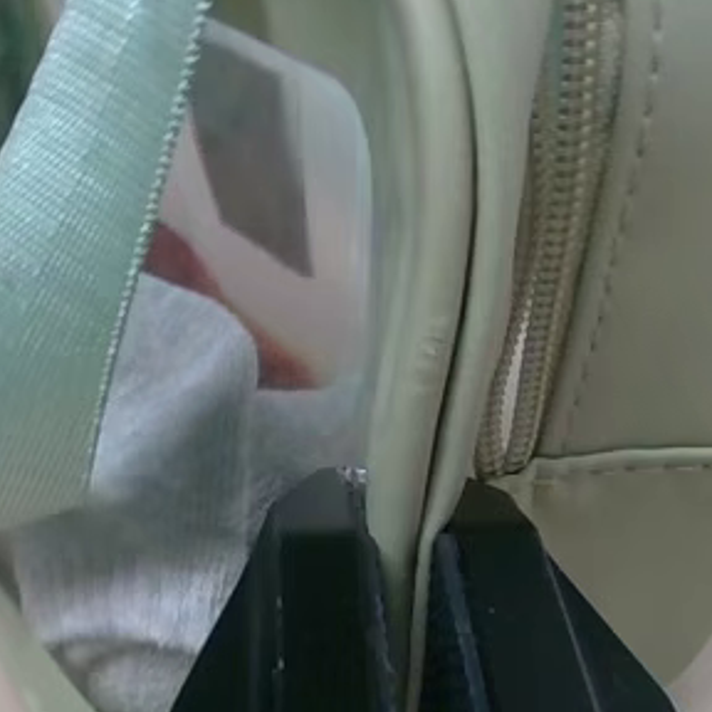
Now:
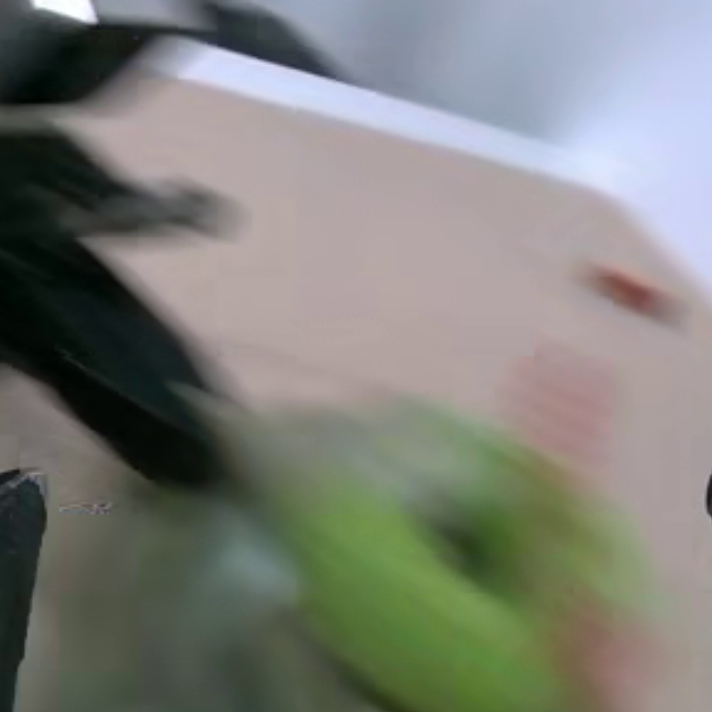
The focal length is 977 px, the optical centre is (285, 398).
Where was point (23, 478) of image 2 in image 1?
on the gripper
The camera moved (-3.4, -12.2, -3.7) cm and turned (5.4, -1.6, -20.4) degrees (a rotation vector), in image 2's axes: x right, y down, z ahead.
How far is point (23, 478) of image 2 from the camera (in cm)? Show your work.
Match in image 1: it moves with the camera, so can't triangulate
Estimated depth ~ 9.8 cm
